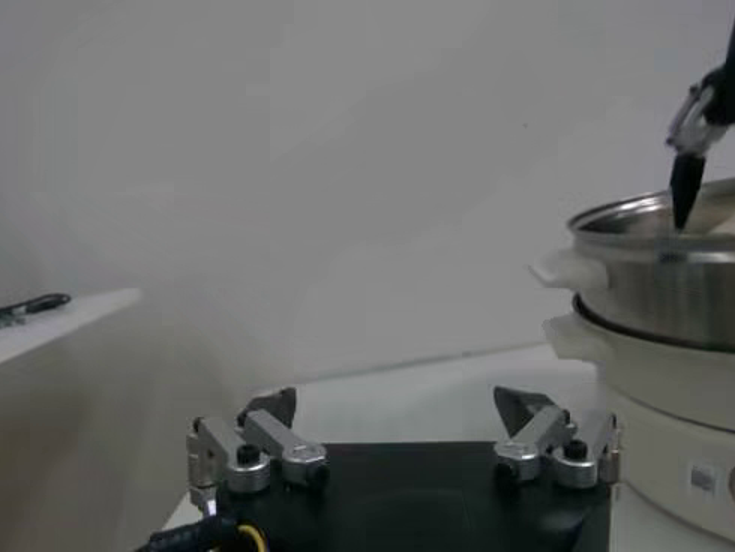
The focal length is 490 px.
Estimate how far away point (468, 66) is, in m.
0.677
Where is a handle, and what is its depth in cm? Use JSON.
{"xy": [564, 270], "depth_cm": 38.2}
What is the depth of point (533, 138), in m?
0.690
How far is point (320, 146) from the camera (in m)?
0.716
